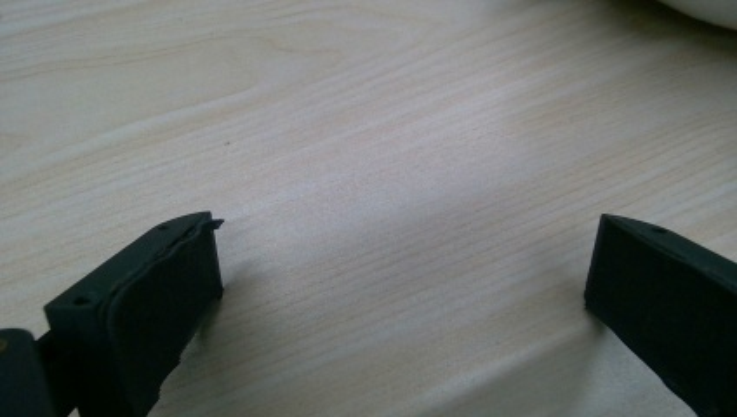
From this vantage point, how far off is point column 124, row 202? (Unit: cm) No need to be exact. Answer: 11 cm
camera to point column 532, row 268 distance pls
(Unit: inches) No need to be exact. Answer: 4 in
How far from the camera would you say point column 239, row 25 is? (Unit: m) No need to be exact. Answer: 0.14 m
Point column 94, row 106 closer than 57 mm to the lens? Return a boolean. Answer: false
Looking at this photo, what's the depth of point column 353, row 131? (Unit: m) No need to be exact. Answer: 0.12 m
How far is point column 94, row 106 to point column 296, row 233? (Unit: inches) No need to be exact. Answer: 3 in
